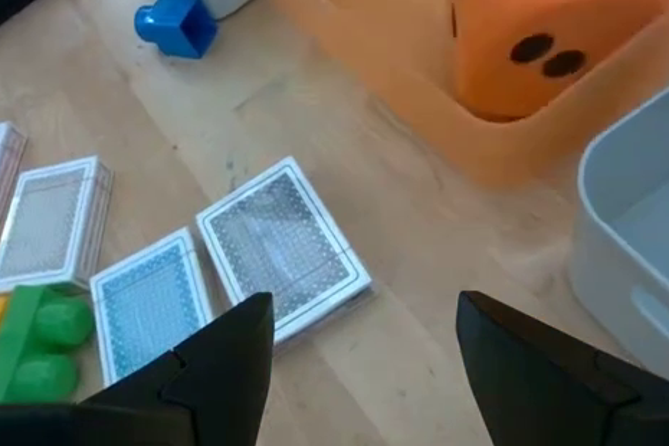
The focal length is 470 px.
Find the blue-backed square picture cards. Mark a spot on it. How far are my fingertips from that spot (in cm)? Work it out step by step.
Where the fingertips would meet: pixel (364, 310), depth ≈ 10.9 cm
Blue-backed square picture cards: pixel (153, 302), depth ≈ 24.9 cm
Forward = object depth − fingertip depth = 24.9 − 10.9 = 14.0 cm
Right of the fingertips ≈ -9.9 cm
Down from the fingertips ≈ 2.0 cm
Total distance = √(forward² + right² + down²) = √(14.0² + (-9.9)² + 2.0²) = 17.3 cm
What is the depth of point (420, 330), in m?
0.22
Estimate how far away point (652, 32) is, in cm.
17.8
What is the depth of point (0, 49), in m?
0.45
